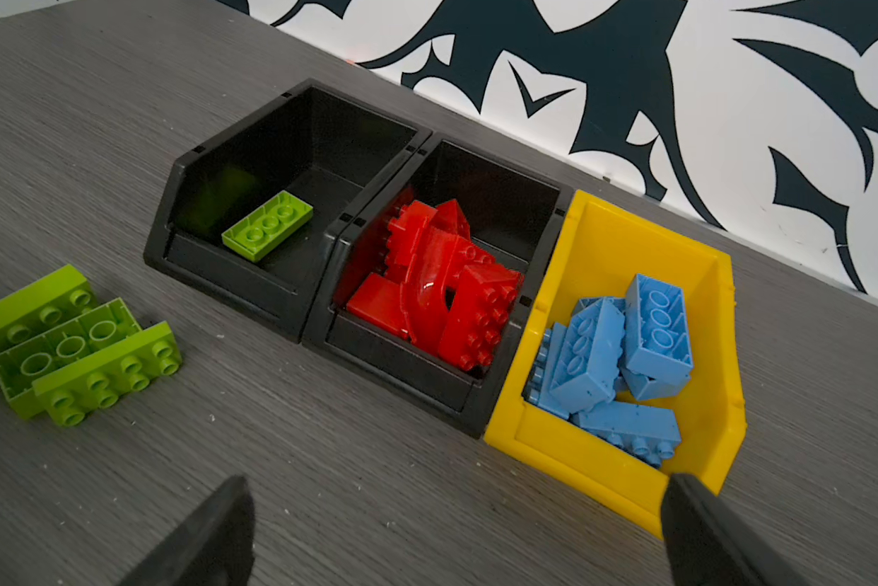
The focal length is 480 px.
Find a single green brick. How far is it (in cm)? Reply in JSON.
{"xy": [266, 223], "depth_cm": 36.9}
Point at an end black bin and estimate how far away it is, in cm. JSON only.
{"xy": [166, 232], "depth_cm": 30.8}
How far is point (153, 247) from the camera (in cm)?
31.1
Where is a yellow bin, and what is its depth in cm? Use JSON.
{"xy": [592, 474], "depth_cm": 25.3}
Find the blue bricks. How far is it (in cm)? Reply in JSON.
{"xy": [614, 357], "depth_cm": 27.4}
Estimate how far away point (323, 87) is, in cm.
40.3
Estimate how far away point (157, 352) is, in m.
0.276
